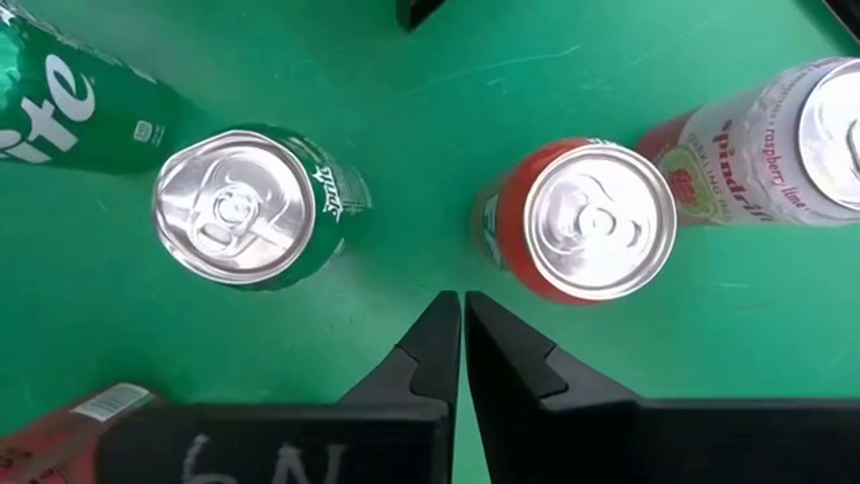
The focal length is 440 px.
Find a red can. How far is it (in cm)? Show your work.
Position in the image: (574, 222)
Edges: (516, 276), (654, 167)
Apparent span = sqrt((654 - 516)^2 + (276 - 167)^2) = 176 px
Physical span: about 6.1 cm
Depth = focal length * physical span / apparent span = 440 * 6.1 / 176 = 15.2 cm
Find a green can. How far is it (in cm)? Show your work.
Position in the image: (261, 207)
Edges: (173, 156), (332, 258)
Apparent span = sqrt((332 - 173)^2 + (258 - 156)^2) = 189 px
Physical span: about 6.4 cm
Depth = focal length * physical span / apparent span = 440 * 6.4 / 189 = 14.9 cm
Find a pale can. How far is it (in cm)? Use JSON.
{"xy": [757, 155], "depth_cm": 16.3}
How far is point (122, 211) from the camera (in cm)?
26.7
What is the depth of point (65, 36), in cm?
18.6
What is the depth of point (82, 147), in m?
0.199
